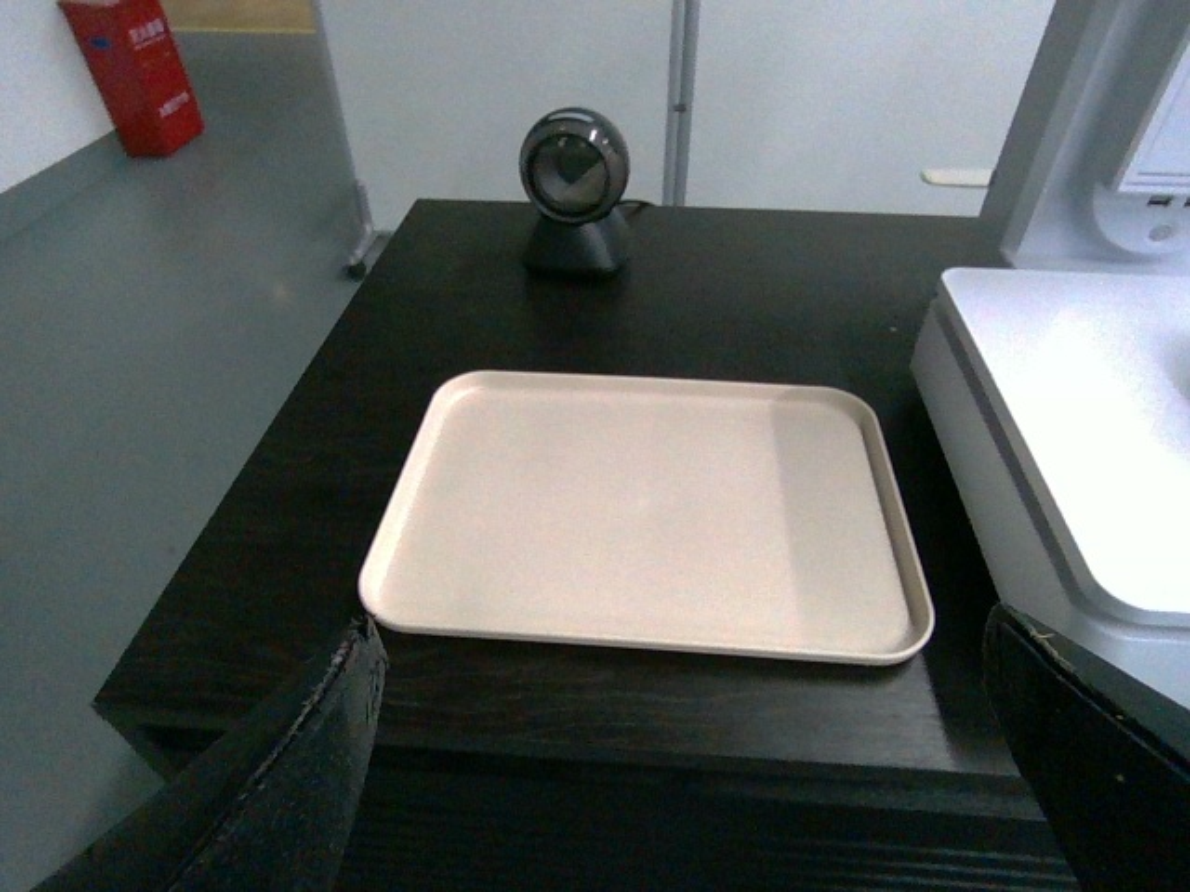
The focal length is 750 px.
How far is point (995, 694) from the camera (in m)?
0.098
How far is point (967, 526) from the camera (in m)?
0.440
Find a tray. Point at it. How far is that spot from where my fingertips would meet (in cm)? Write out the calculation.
Where the fingertips would meet: pixel (678, 630), depth ≈ 10.0 cm
Tray: pixel (581, 510), depth ≈ 45.6 cm
Ahead = object depth - fingertip depth = 45.6 - 10.0 = 35.6 cm
Right of the fingertips ≈ -2.9 cm
Down from the fingertips ≈ 0.7 cm
Straight-line distance = √(ahead² + right² + down²) = √(35.6² + (-2.9)² + 0.7²) = 35.7 cm
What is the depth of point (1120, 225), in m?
0.532
